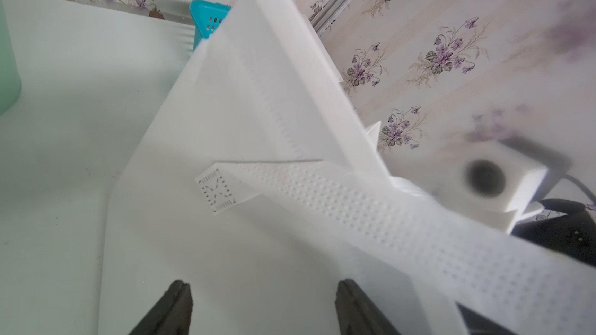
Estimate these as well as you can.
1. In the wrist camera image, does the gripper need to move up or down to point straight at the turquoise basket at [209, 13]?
Up.
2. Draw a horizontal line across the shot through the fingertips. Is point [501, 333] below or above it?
Below.
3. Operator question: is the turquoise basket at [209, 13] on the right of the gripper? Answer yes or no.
No.
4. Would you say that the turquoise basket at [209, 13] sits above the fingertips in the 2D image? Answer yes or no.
Yes.
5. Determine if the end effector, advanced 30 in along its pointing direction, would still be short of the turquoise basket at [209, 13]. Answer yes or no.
No.
